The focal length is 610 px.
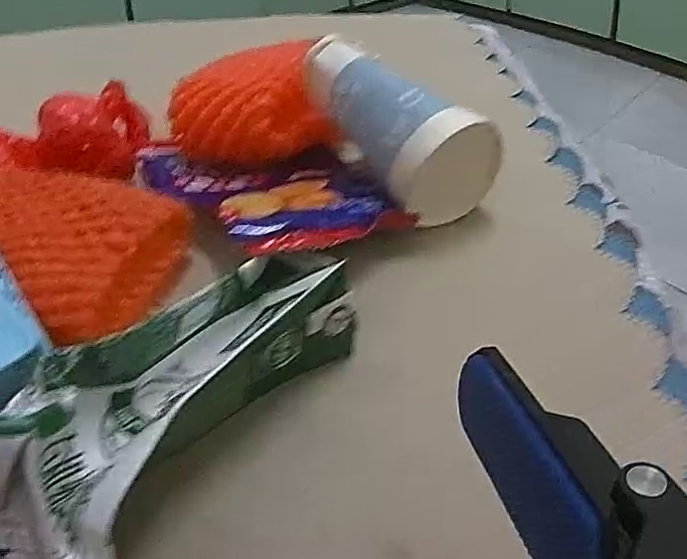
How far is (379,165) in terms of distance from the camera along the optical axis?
239 millimetres

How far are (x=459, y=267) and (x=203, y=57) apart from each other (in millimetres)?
295

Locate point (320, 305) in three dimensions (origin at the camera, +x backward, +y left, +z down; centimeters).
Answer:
(-17.9, 0.7, 0.8)

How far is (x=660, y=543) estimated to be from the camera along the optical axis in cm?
6.5

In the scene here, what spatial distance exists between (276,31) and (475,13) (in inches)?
84.81

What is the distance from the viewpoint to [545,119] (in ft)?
1.09

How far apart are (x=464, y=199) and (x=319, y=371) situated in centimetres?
10.2

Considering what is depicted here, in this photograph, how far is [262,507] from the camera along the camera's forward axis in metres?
0.15

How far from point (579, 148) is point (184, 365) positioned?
244 millimetres

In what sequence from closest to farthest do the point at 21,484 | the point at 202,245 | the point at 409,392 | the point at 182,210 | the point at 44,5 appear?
1. the point at 21,484
2. the point at 409,392
3. the point at 182,210
4. the point at 202,245
5. the point at 44,5

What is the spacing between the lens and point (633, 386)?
18.3 cm

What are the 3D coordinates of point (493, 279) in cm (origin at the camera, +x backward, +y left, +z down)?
(-22.9, -5.7, 0.1)

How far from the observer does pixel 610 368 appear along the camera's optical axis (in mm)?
191

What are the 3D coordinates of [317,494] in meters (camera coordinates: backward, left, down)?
(-0.159, 0.005, 0.058)

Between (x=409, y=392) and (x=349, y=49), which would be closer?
(x=409, y=392)

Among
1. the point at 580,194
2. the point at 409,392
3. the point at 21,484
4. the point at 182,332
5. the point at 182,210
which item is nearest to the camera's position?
the point at 21,484

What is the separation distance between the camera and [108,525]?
11.7 cm

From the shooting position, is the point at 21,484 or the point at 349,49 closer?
the point at 21,484

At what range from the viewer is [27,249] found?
0.20m

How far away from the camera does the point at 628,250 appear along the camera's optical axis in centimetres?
23.9

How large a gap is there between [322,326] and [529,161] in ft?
0.55

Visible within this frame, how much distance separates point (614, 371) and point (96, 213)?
0.19 metres

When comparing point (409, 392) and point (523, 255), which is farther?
point (523, 255)
